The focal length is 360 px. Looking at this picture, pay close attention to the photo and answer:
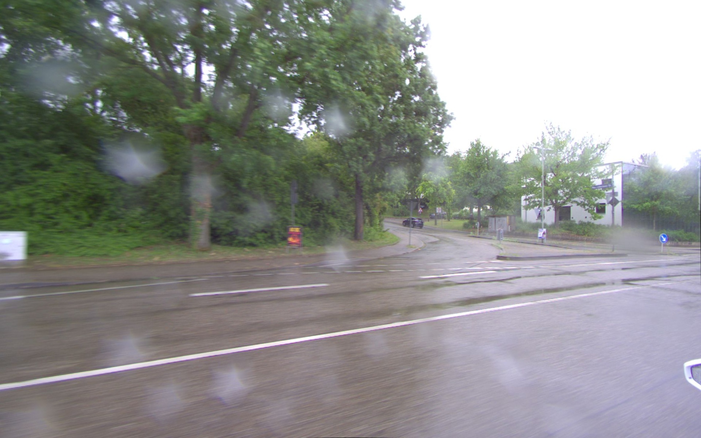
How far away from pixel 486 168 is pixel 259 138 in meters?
39.5

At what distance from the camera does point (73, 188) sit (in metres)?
13.9

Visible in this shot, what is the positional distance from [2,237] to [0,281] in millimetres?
2743

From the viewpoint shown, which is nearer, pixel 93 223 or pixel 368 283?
pixel 368 283

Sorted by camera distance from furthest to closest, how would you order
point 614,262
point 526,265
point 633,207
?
1. point 633,207
2. point 614,262
3. point 526,265

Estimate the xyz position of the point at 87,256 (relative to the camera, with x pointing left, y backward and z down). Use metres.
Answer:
(8.71, -11.80, 1.10)

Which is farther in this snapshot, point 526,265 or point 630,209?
point 630,209

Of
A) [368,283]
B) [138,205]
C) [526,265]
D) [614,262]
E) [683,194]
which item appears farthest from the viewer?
[683,194]

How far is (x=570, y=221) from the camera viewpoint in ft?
150

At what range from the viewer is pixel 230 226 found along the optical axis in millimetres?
17053

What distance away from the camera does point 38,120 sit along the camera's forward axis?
13.9m

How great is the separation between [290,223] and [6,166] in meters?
10.1

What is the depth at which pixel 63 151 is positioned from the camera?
610 inches

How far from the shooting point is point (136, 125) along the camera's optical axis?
18.8 metres

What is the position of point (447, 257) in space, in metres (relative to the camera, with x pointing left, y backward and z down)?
(-3.84, -14.64, 1.42)

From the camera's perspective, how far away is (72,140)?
14.2 m

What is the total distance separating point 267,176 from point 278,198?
1.20 m

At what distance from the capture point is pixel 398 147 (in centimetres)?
2387

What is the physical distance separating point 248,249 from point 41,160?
820cm

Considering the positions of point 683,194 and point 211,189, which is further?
point 683,194

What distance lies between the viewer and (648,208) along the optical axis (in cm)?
4162

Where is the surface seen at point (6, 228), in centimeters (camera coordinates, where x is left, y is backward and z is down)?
(986, -1022, 18)

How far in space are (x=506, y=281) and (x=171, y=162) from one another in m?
14.6
